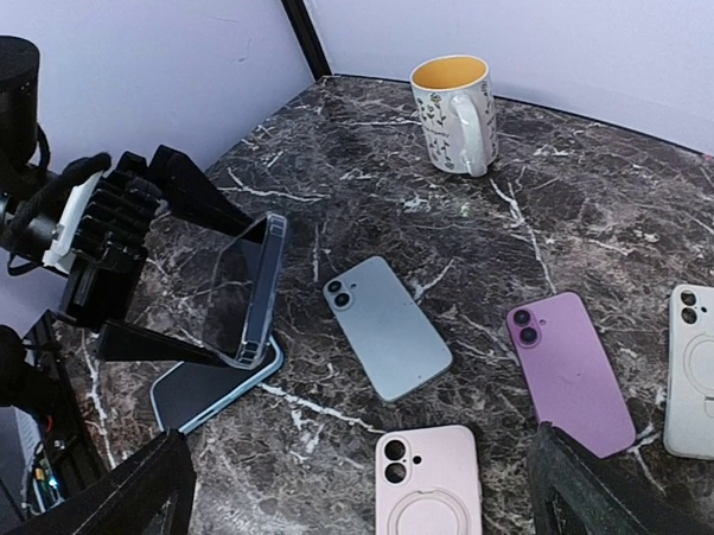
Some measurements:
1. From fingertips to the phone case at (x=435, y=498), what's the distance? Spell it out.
Two hundred four millimetres
